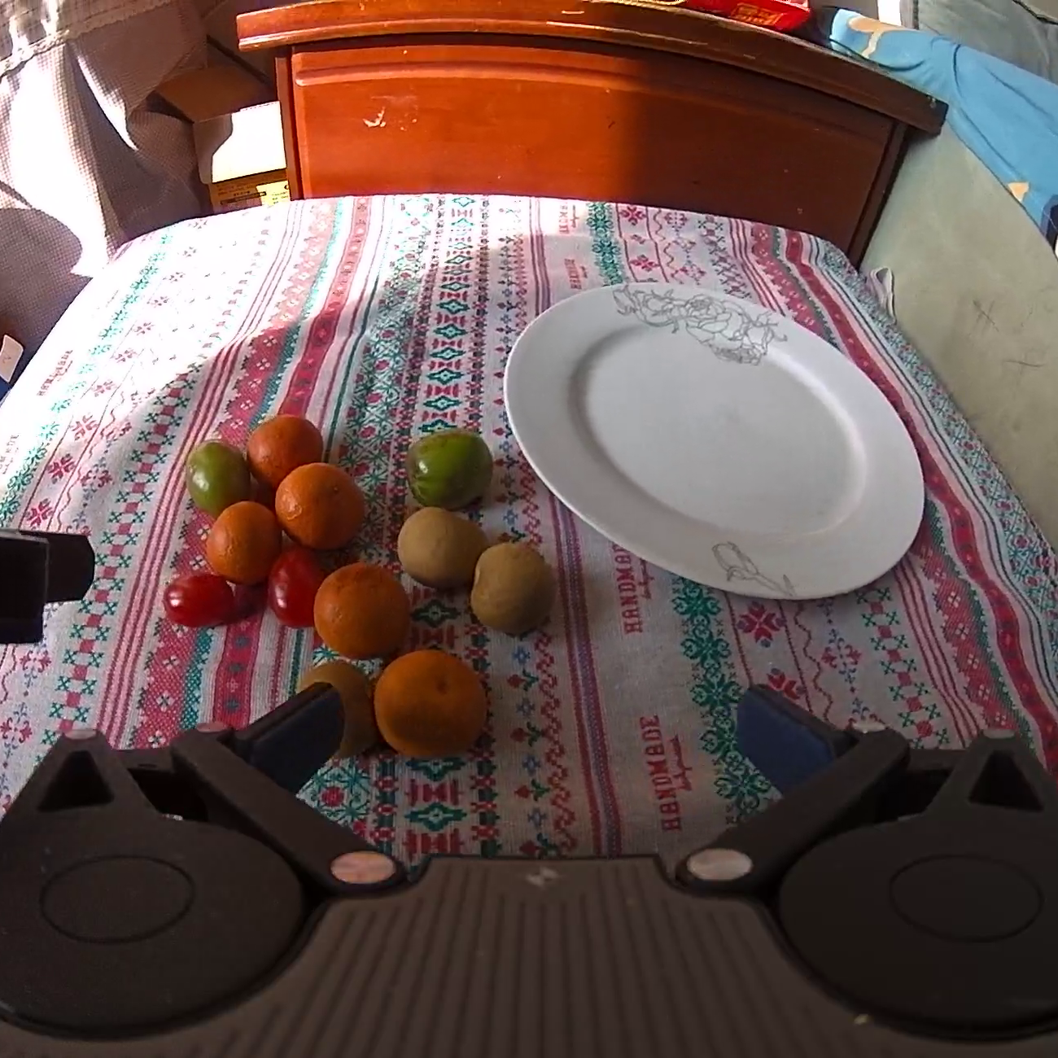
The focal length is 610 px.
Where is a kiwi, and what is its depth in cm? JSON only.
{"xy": [514, 585], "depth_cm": 18.8}
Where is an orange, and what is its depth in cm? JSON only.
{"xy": [428, 699], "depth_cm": 16.2}
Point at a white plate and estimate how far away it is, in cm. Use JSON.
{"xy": [695, 424], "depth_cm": 26.6}
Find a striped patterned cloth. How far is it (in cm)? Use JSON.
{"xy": [374, 317], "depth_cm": 29.7}
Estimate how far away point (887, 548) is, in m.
0.22
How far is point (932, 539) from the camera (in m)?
0.24
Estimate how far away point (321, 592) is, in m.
0.18
